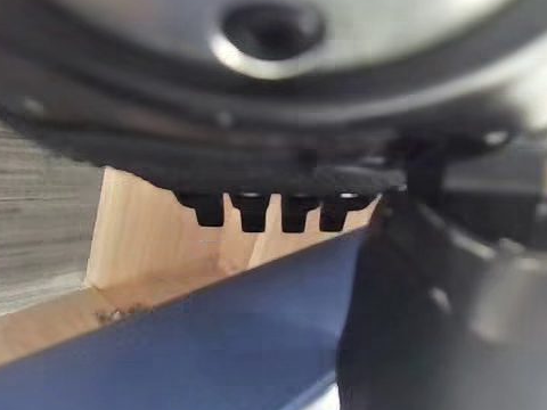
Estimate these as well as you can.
straight-line distance pixel (x=203, y=152) to pixel (x=39, y=367) (millimeters) ... 51
nearer of pixel (x=127, y=190) and pixel (x=274, y=296) ... pixel (x=274, y=296)
depth to pixel (x=96, y=339) (millimeters) ... 66
depth of pixel (x=39, y=367) (millimeters) ... 61
range pixel (x=236, y=396) to pixel (x=274, y=296) (millimeters) ... 26
depth at pixel (x=122, y=384) (millimeters) ... 58
pixel (x=236, y=396) z-depth (millimeters) ... 56
camera range to pixel (x=203, y=152) (millimeters) ... 51
